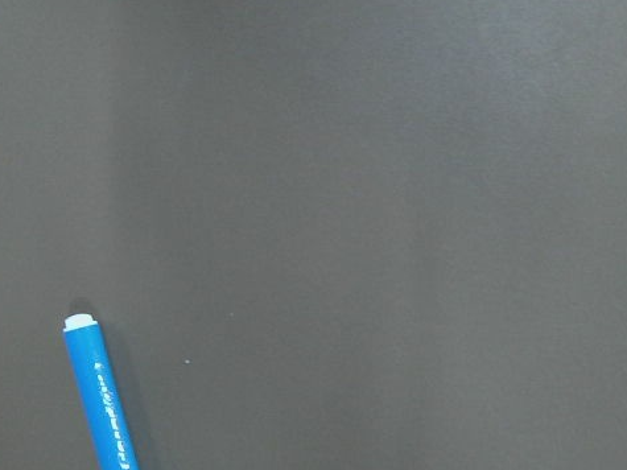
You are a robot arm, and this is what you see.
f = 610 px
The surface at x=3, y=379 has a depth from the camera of 28.7 centimeters.
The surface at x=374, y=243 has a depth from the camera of 27.1 centimeters.
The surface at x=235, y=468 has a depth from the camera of 27.1 centimeters.
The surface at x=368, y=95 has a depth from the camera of 27.6 centimeters.
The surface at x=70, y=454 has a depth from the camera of 28.0 centimeters.
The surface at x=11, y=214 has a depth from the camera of 29.3 centimeters.
